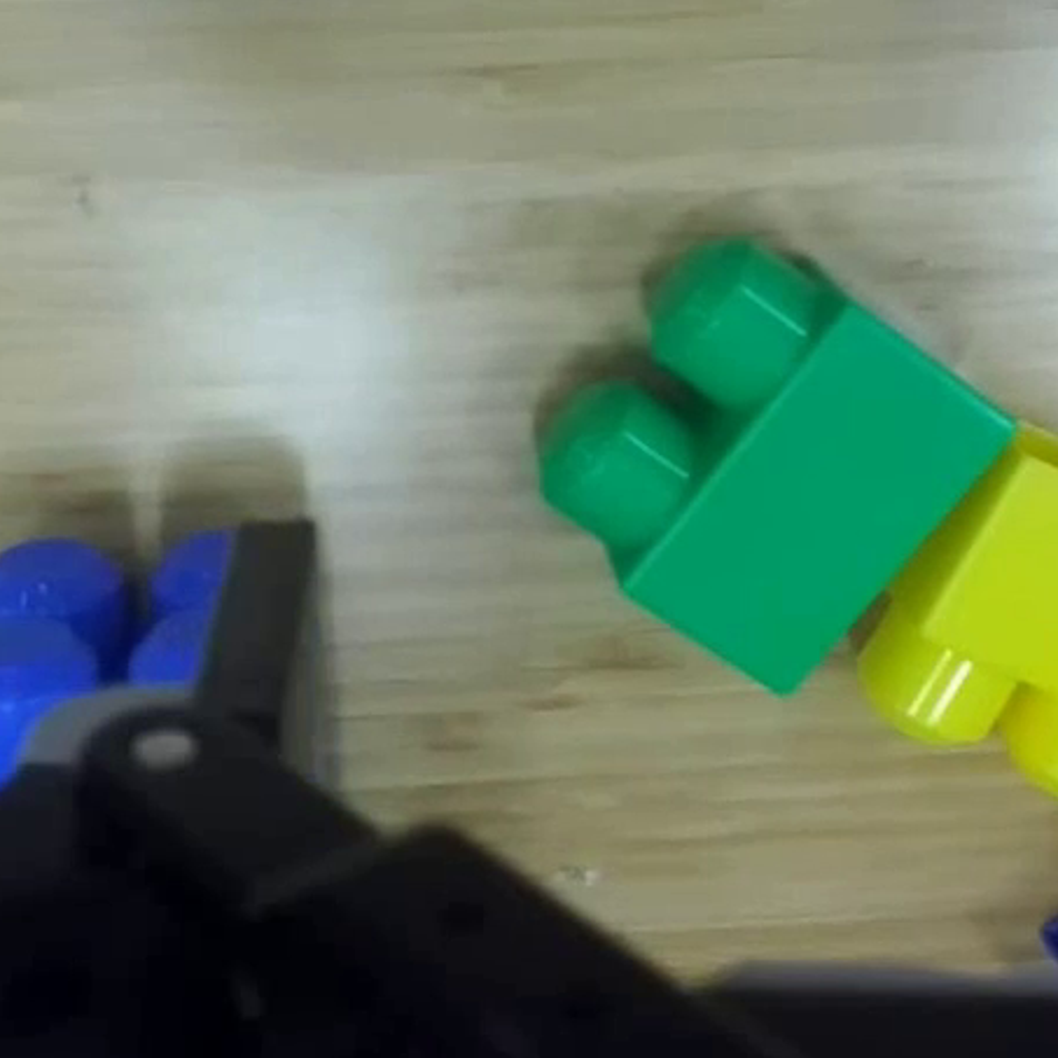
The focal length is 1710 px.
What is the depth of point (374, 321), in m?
0.308
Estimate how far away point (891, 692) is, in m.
0.313
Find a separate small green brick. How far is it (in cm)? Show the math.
Position in the image: (757, 500)
Endpoints: (649, 609), (872, 314)
Size in pixels = √((872 - 649)² + (609 - 314)²) = 370 px
Actual size ≈ 6.3 cm
Depth = focal length · actual size / size in pixels = 1710 · 6.3 / 370 = 29.1 cm
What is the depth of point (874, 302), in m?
0.314
